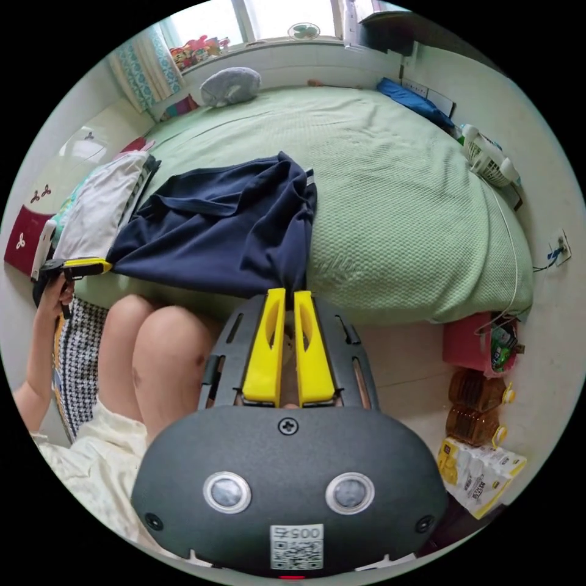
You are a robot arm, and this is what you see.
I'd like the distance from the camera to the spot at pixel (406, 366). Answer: 0.618 m
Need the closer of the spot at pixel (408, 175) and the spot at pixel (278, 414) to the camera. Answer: The spot at pixel (278, 414)
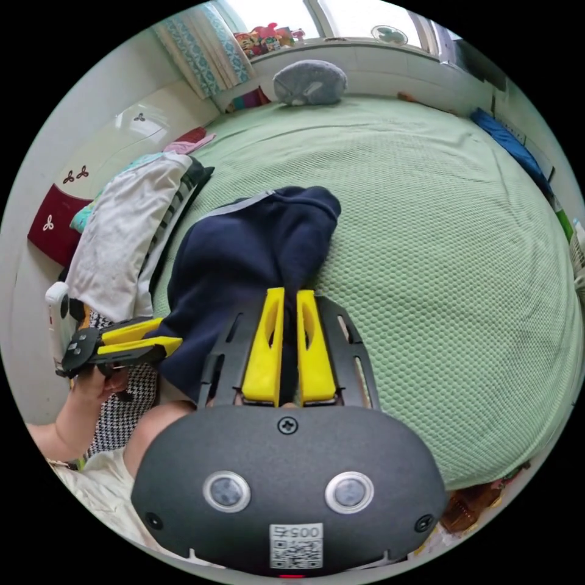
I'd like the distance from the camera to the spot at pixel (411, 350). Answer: 0.141 m
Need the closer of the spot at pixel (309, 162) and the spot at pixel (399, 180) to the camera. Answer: The spot at pixel (399, 180)
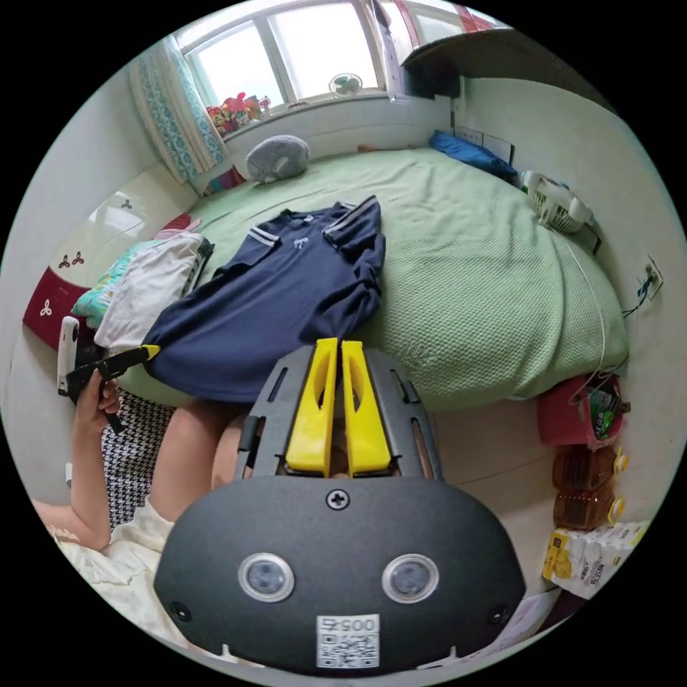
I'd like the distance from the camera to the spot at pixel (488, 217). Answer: 0.399 m
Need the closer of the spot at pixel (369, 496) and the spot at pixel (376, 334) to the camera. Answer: The spot at pixel (369, 496)
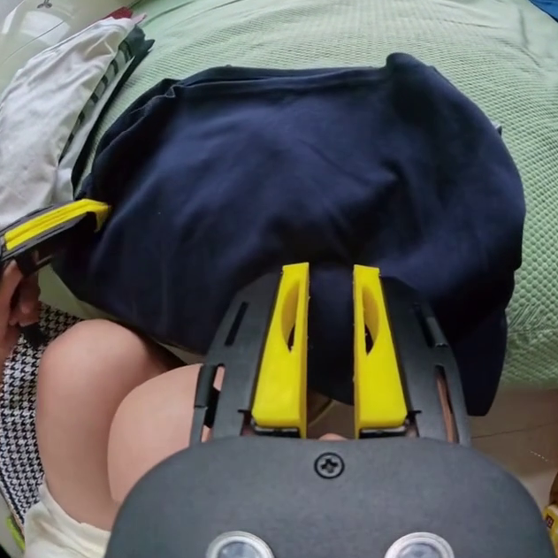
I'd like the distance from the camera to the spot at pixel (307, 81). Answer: 0.195 m
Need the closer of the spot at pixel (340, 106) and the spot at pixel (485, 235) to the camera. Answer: The spot at pixel (485, 235)
